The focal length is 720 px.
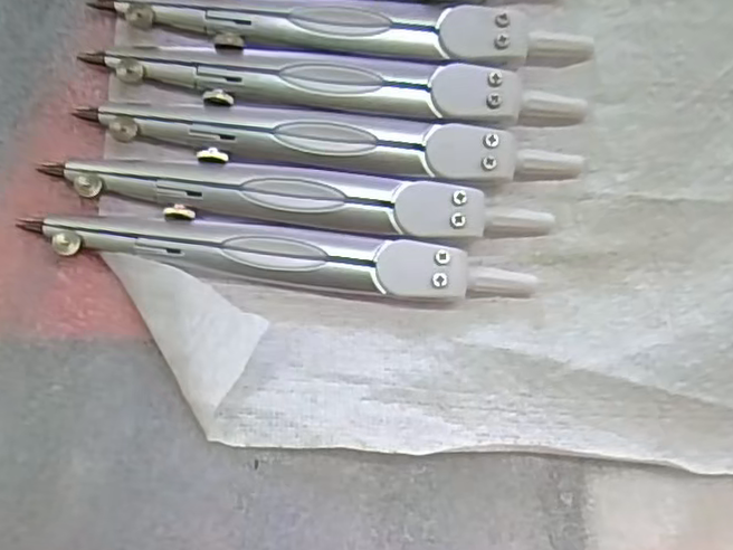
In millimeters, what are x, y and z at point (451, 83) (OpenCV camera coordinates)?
(23, -51, 189)

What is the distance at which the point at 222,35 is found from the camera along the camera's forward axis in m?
0.188

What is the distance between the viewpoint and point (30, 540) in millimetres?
151

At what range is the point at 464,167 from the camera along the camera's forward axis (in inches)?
7.34

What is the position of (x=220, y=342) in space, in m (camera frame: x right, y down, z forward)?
(-0.034, 0.016, 0.167)

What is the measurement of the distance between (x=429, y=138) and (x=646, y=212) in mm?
62

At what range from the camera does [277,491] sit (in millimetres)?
159

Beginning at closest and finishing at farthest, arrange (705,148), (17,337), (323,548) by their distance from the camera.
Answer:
(323,548), (17,337), (705,148)

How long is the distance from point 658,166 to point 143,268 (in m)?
0.138

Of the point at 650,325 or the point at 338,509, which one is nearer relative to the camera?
the point at 338,509

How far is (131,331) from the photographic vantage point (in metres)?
0.181

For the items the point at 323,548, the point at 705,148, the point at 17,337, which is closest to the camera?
the point at 323,548

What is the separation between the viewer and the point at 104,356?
6.98 inches

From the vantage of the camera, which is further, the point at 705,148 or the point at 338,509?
the point at 705,148

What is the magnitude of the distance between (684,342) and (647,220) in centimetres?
3.4

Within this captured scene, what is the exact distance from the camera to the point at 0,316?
0.579ft

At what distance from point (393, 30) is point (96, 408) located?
4.80 inches

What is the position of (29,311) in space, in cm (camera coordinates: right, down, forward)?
(-8.4, 0.9, 17.8)

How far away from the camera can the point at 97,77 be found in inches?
7.40

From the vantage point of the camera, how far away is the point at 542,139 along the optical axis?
19.7 cm

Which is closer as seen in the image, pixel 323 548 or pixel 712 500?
pixel 323 548

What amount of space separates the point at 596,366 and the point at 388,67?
0.314ft
